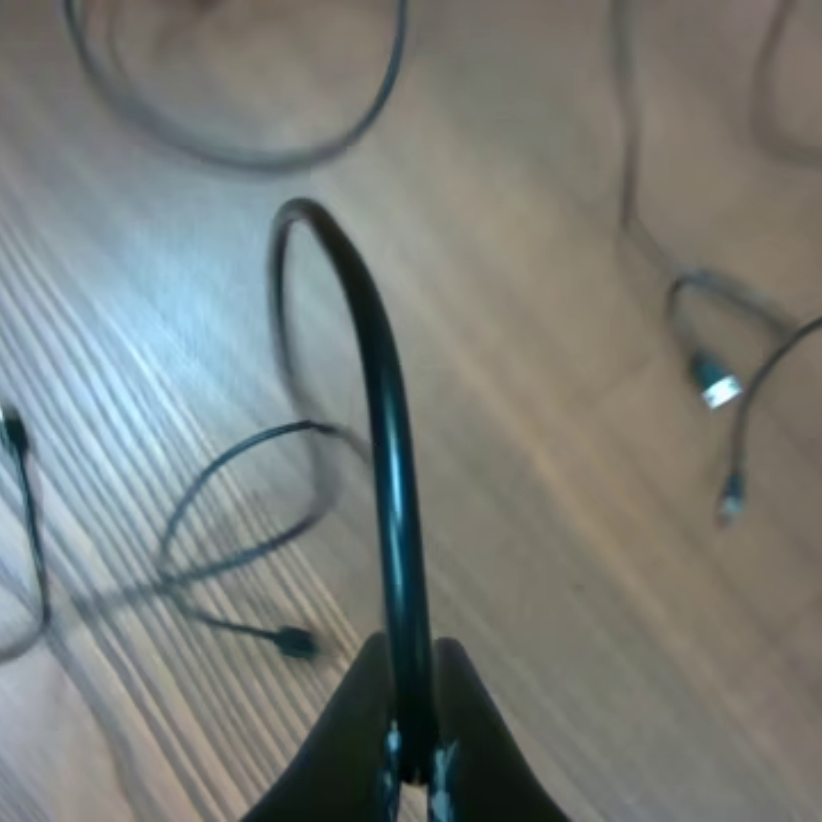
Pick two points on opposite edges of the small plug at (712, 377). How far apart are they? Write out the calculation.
Real size ≈ 3.4 cm
Edges: (696, 352), (728, 401)
Size in the image = √((728 - 696)² + (401 - 352)²) = 59 px
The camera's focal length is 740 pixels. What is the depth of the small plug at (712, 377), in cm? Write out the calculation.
Depth = focal length · real size / size in the image = 740 · 3.4 / 59 = 42.6 cm
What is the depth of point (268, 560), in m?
0.353
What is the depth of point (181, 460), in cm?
35.5
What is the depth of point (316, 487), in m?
0.366
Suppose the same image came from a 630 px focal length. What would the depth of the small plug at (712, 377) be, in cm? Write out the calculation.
Depth = focal length · real size / size in the image = 630 · 3.4 / 59 = 36.3 cm
